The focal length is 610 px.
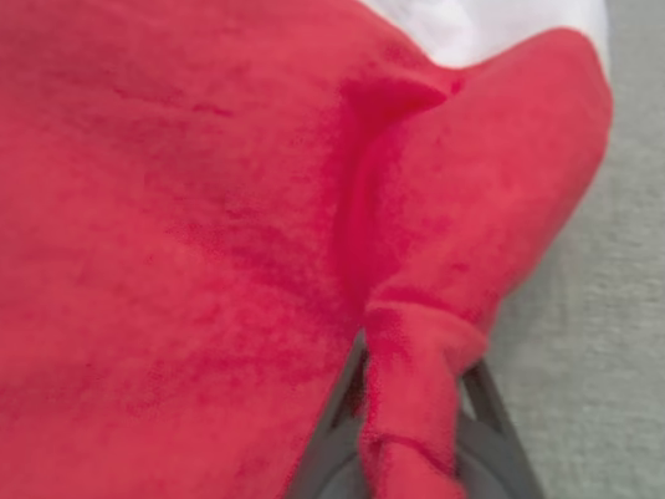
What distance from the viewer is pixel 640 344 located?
0.12 metres

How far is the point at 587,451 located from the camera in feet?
0.34

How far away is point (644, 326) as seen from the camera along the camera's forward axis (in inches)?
4.66

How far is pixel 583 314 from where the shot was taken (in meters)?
0.12

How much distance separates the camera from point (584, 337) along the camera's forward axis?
0.388 feet

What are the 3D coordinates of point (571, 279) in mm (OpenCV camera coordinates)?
(53, 6, 129)

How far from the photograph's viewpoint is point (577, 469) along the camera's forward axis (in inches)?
3.94

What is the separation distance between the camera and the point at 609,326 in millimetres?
119

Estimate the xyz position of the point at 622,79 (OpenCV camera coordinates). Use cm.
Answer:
(9.0, -5.4, 18.4)

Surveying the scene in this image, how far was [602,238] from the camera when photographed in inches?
5.35

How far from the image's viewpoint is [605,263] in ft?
0.43

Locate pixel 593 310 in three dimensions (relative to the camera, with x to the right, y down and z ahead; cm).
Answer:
(5.5, 1.3, 12.2)
